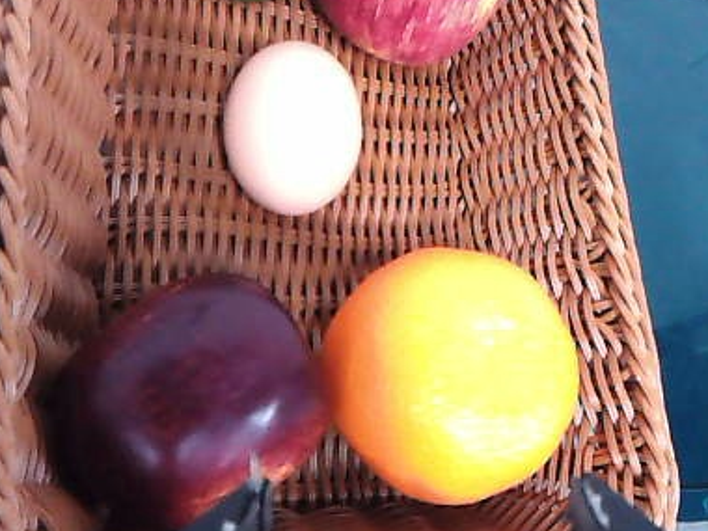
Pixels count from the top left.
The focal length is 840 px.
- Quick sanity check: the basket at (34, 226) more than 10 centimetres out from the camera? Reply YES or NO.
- YES.
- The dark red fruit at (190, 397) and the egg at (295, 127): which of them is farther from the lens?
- The egg is more distant.
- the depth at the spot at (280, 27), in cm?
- Approximately 32.2 centimetres.
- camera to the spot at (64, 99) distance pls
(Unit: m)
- I'd say 0.251 metres.
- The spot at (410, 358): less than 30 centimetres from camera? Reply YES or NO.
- YES.
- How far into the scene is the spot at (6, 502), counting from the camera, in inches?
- 7.4 inches from the camera.
